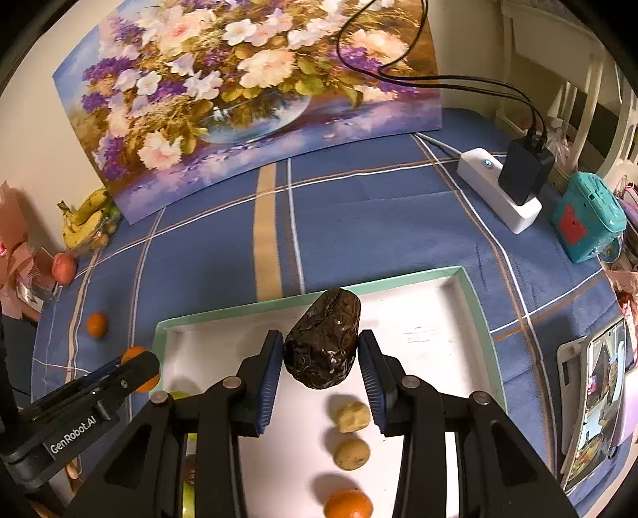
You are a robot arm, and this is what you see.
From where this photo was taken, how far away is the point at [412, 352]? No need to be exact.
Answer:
It's 18 cm away.
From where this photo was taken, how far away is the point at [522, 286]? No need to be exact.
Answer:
It's 17 cm away.
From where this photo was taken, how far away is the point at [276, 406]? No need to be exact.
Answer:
It's 18 cm away.
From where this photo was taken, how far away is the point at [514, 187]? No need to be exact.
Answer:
It's 18 cm away.
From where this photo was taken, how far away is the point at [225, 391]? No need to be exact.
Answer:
It's 7 cm away.
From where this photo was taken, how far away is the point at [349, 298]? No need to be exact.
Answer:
It's 13 cm away.
